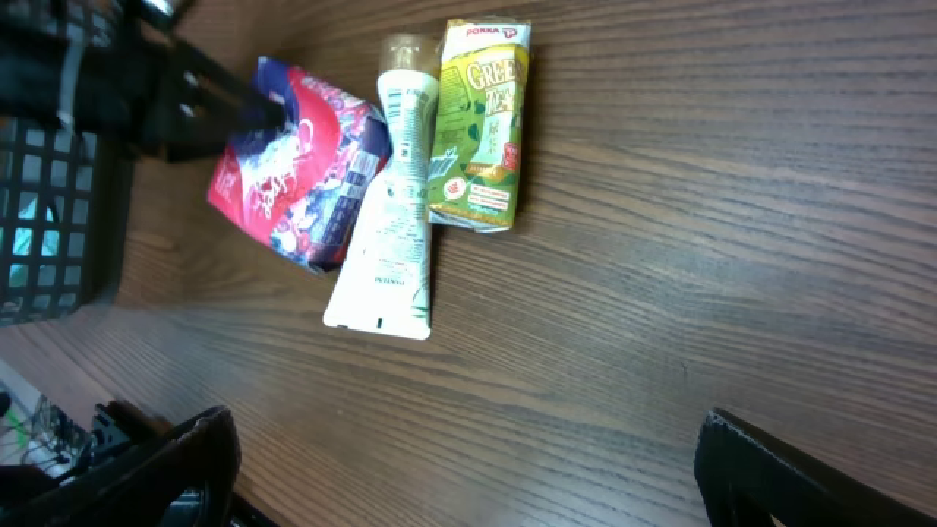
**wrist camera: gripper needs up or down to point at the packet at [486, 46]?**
up

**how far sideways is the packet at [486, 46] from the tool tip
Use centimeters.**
right by 1.2

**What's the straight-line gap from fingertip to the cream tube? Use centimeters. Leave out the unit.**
25.3

